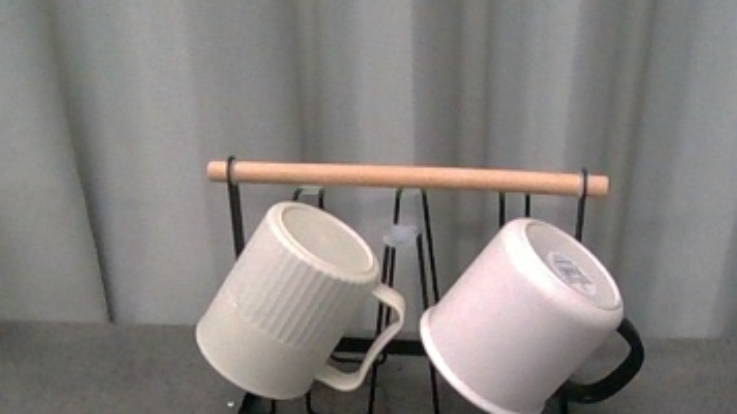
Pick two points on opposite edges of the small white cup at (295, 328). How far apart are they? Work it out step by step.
Physical size: about 11.6 cm
Edge pixels: (252, 393), (358, 234)
Size in pixels = sqrt((358 - 252)^2 + (393 - 234)^2) = 191 px
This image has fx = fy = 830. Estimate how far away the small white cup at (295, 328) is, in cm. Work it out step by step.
Distance from the camera = focal length * physical size / size in pixels = 830 * 11.6 / 191 = 50.4 cm
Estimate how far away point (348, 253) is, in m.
0.494
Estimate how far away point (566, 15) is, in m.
0.573
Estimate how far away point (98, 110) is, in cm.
63.1
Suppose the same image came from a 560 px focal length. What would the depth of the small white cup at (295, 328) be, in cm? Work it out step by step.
Distance from the camera = focal length * physical size / size in pixels = 560 * 11.6 / 191 = 34.0 cm
